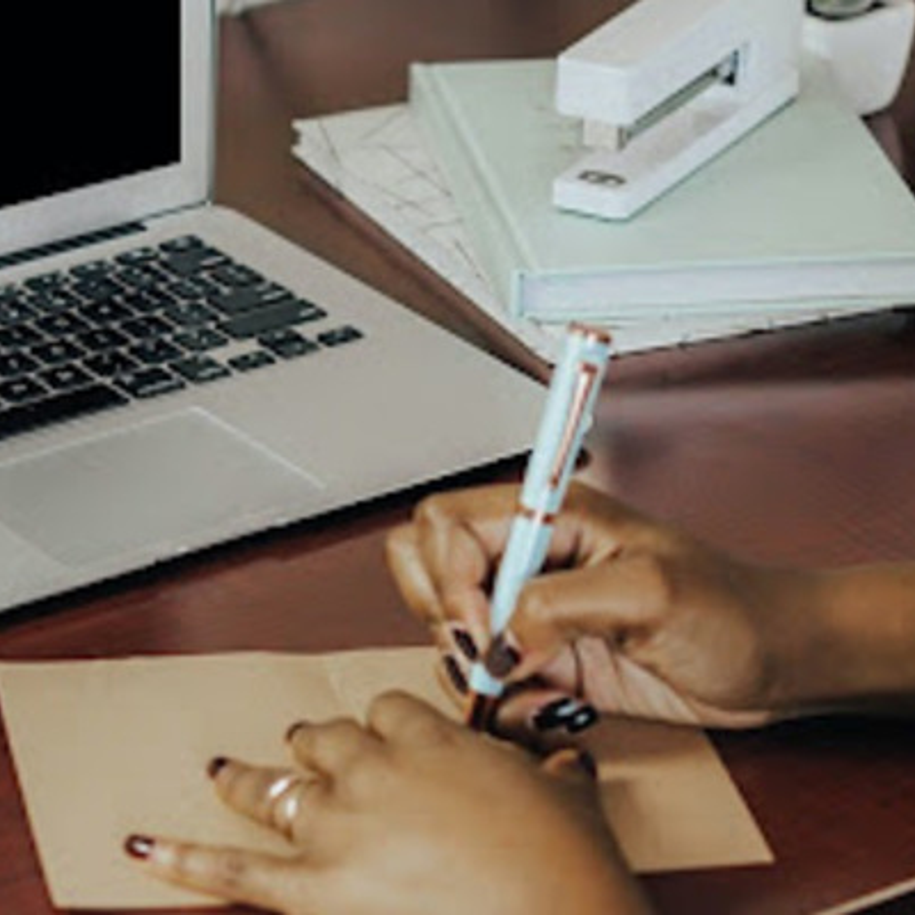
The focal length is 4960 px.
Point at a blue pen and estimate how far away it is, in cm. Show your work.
Position in the image: (543, 495)
Endpoints: (483, 723), (584, 325)
Size in pixels = sqrt((584 - 483)**2 + (723 - 325)**2) = 411 px
Real size ~ 12.9 cm
Distance = focal length * real size / size in pixels = 4960 * 12.9 / 411 = 155.7 cm
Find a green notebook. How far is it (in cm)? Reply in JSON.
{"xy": [698, 229], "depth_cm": 186.5}
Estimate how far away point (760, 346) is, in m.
1.84
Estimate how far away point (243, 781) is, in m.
1.53
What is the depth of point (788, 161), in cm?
193.2
